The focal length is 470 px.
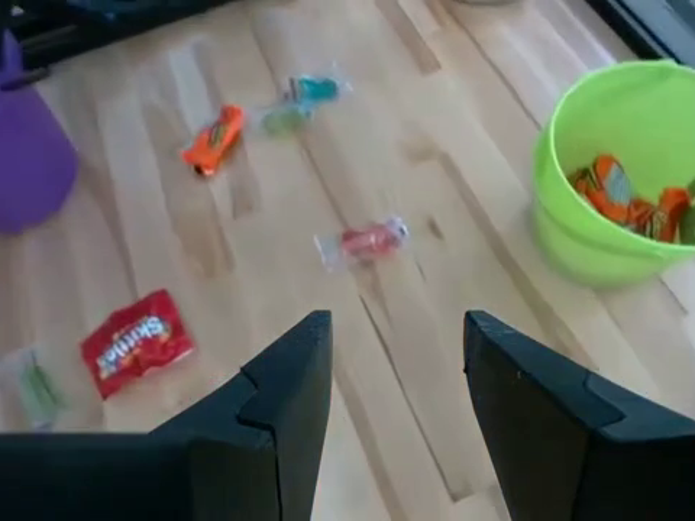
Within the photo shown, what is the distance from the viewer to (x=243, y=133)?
47.3 cm

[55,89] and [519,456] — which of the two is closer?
[519,456]

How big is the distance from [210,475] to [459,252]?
374 mm

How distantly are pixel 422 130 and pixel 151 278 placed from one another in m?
0.284

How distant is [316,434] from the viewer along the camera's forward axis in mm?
88

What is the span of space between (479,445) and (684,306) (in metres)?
0.199

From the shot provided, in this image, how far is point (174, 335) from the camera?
1.264 ft

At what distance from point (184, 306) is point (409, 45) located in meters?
0.351

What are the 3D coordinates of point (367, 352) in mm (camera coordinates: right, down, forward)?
(16, 72, 373)

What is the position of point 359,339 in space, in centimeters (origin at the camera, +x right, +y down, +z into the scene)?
(1.0, 6.3, 37.8)

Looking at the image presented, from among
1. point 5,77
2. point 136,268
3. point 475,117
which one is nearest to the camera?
point 5,77

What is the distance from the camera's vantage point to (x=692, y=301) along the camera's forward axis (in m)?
0.363

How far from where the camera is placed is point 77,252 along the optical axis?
0.435 meters

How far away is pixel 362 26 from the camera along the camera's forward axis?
518mm

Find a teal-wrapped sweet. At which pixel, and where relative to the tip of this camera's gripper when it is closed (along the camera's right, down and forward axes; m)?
(307, 91), offset (-0.055, -0.190, 0.371)

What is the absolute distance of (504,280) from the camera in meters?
0.386

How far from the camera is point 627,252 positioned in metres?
0.284

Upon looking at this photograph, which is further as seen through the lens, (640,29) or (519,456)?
(640,29)
